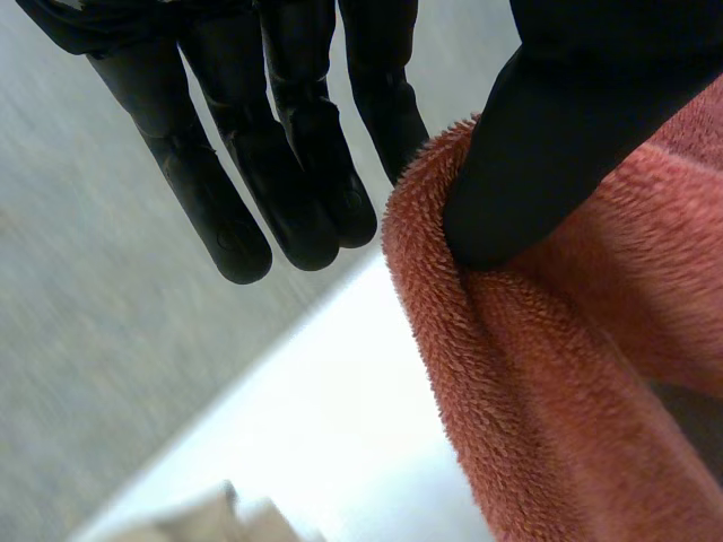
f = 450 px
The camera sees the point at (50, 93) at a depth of sixty-two centimetres.
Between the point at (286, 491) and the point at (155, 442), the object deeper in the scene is the point at (155, 442).
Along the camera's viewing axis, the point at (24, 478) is sixty-two centimetres out.
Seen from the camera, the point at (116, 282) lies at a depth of sixty-six centimetres.
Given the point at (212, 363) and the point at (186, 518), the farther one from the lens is the point at (212, 363).
